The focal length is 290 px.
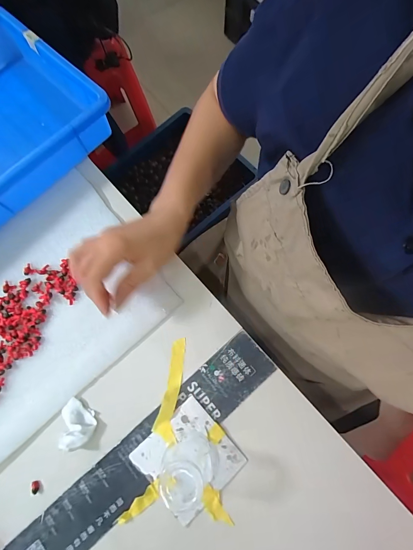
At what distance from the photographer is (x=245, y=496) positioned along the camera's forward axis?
0.30 meters

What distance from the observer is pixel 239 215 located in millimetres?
331

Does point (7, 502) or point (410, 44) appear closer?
point (410, 44)

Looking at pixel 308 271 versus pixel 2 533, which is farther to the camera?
pixel 2 533

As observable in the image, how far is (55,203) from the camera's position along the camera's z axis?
384mm

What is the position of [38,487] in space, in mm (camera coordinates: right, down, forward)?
(-181, 228, 311)

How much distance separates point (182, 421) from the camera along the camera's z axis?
31.9 cm

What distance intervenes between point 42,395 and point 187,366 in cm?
16.8

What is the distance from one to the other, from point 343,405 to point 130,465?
0.35 m

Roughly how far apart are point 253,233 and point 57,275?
243 millimetres

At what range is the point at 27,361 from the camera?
0.34m

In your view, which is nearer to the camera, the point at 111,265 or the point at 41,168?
the point at 111,265

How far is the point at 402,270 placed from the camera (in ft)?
0.67

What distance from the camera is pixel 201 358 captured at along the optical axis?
1.112ft

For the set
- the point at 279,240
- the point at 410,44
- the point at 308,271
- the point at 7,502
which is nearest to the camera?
the point at 410,44

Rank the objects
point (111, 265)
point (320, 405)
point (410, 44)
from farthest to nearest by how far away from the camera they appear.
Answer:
1. point (320, 405)
2. point (111, 265)
3. point (410, 44)

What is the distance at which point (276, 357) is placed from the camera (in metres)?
0.43

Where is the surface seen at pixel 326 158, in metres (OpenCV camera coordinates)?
(0.082, -0.080, 0.198)

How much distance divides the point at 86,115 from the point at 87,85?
0.132 ft

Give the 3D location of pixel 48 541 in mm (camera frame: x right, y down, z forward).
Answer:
(-164, 276, 300)

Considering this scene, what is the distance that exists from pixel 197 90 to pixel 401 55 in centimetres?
182.4

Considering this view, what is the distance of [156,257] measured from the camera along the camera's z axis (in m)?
0.30

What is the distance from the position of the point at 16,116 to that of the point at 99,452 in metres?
0.47
